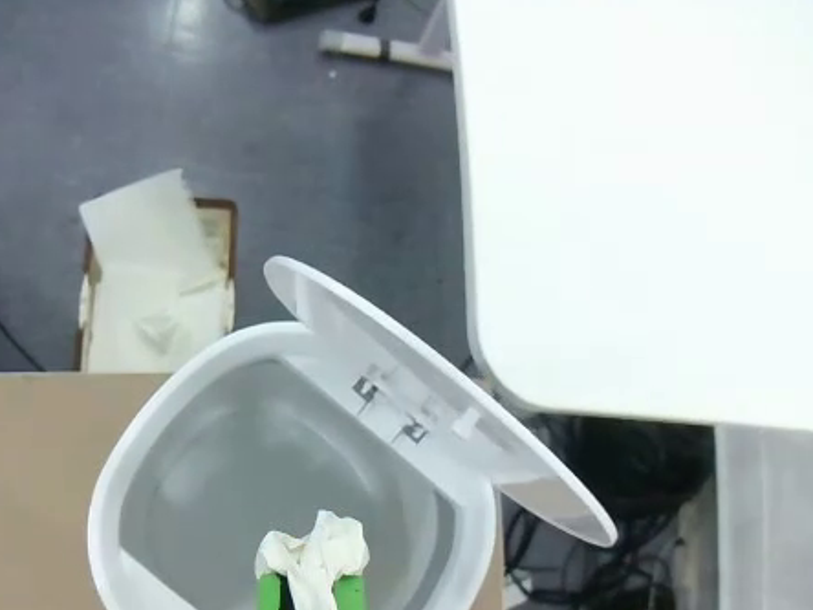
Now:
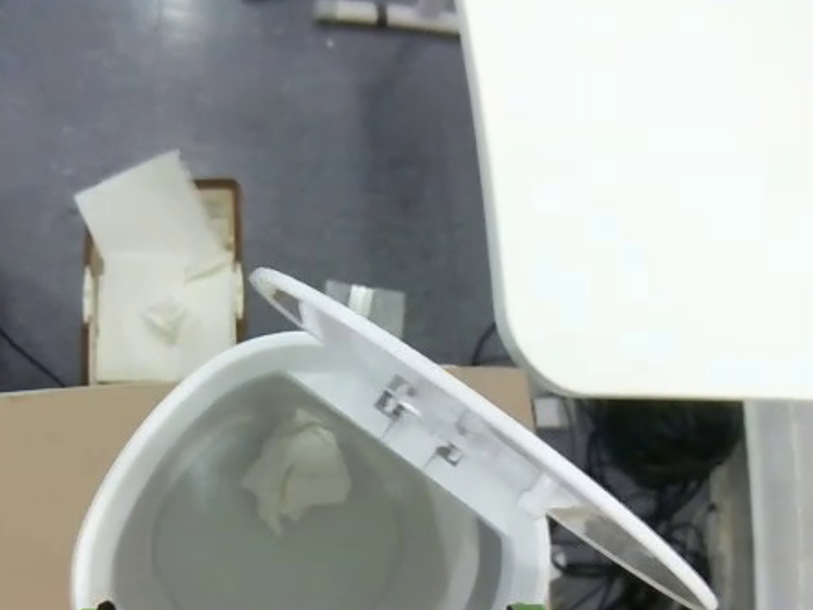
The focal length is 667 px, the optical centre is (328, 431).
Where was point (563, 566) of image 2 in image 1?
[528, 591]
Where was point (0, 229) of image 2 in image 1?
[4, 233]
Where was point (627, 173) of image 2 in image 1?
[593, 212]
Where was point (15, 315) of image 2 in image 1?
[13, 318]
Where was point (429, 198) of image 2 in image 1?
[418, 229]
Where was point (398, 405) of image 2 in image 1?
[372, 387]
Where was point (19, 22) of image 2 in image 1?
[34, 32]
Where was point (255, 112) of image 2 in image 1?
[256, 136]
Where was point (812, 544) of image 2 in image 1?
[776, 581]
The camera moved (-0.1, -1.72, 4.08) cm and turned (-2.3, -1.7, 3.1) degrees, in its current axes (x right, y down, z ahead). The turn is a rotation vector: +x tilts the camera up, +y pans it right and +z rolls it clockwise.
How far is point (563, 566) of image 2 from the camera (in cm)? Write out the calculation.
In image 1: (528, 591)
Lens distortion: too large to triangulate
Depth by eye ≈ 127.6 cm
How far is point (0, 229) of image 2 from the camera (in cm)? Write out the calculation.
In image 1: (4, 233)
Lens distortion: too large to triangulate
Depth by eye ≈ 112.3 cm
